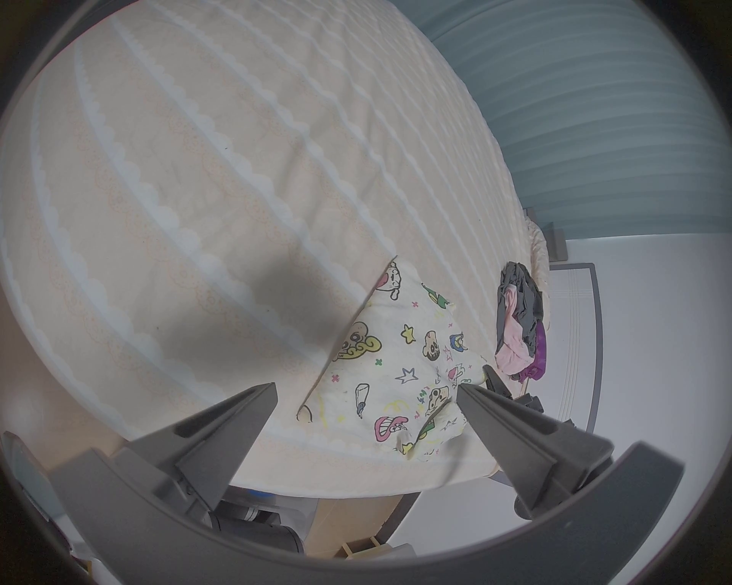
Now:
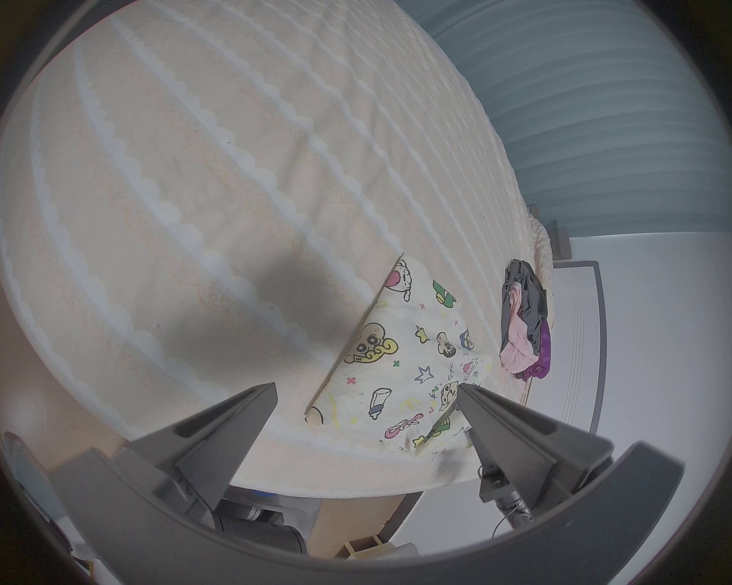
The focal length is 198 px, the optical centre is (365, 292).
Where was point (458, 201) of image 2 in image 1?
[453, 204]
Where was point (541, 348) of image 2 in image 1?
[537, 350]
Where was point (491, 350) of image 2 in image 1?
[486, 352]
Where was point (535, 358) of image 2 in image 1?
[531, 359]
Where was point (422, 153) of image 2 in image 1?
[417, 157]
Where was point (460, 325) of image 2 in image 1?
[454, 328]
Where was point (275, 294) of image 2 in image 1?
[271, 297]
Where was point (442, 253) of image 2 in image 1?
[436, 256]
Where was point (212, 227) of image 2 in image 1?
[210, 232]
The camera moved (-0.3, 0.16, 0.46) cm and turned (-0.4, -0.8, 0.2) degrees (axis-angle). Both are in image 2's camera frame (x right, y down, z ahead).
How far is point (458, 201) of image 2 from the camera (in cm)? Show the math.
In image 1: (453, 204)
Lens distortion: too large to triangulate
Estimated depth ≈ 34.4 cm
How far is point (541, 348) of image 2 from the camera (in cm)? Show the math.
In image 1: (537, 350)
Lens distortion: too large to triangulate
Estimated depth ≈ 51.9 cm
